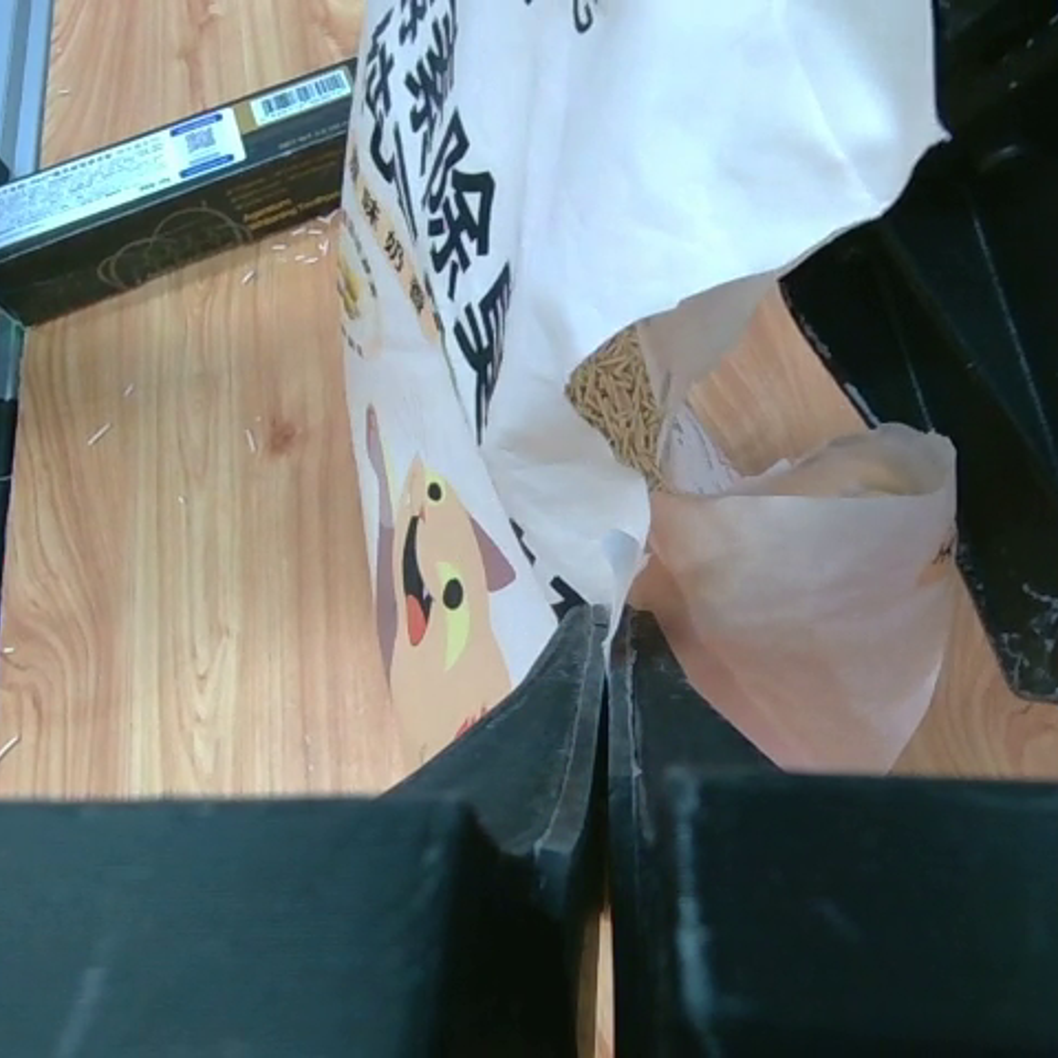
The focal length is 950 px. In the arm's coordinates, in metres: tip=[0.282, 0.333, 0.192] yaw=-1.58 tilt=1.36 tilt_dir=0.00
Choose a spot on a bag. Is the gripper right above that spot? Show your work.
Bag: at (618, 153)
Going straight down, the gripper lands at: (567, 638)
Offset right in the image ≈ 0.013 m
Offset up in the image ≈ 0.025 m
Image right, in the arm's axes = (cos(yaw), sin(yaw)) = (cos(-1.58), sin(-1.58)) = (-0.009, -1.000)
Image up, in the arm's axes = (-sin(yaw), cos(yaw)) = (1.000, -0.009)
Move = offset right * image right + offset up * image up = 0.013 * (-0.009, -1.000) + 0.025 * (1.000, -0.009) = (0.025, -0.013) m
Target = tip + move = (0.282, 0.333) + (0.025, -0.013) = (0.307, 0.320) m
Length of the move = sqrt(0.025^2 + (-0.013)^2) = 0.028 m
Lined up (within 0.02 m)? 0.028 >= 0.02, so no
